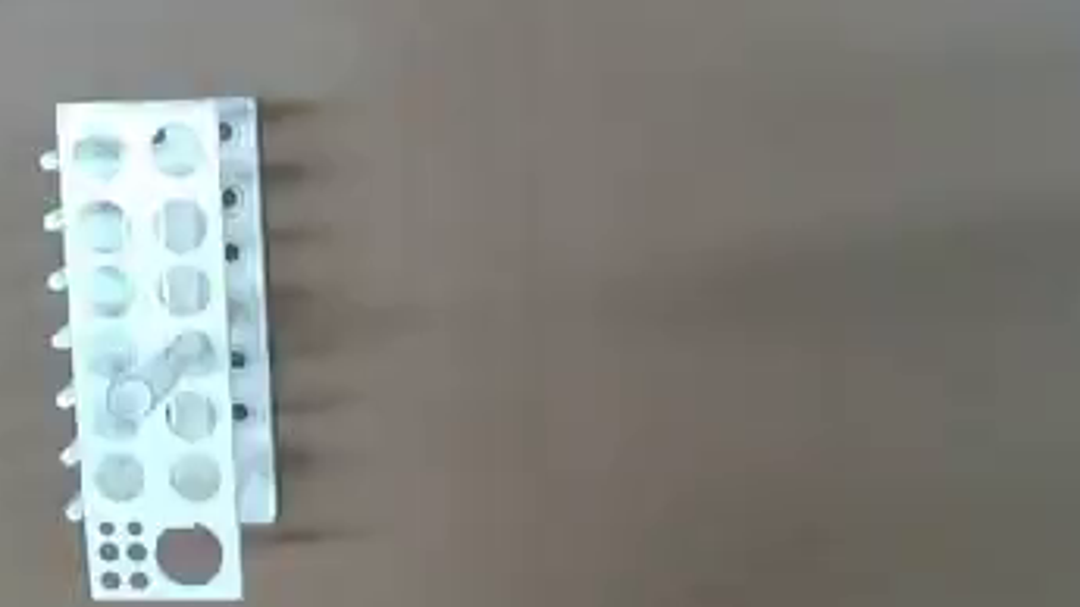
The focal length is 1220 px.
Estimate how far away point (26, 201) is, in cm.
62.3
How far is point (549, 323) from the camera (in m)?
0.62
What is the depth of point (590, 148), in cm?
60.0
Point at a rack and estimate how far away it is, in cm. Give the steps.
Position in the image: (158, 345)
Edges: (151, 101), (176, 598)
Size in pixels = √((176 - 151)² + (598 - 101)²) = 498 px
Real size ≈ 22.5 cm
Distance = focal length · real size / size in pixels = 1220 · 22.5 / 498 = 55.1 cm
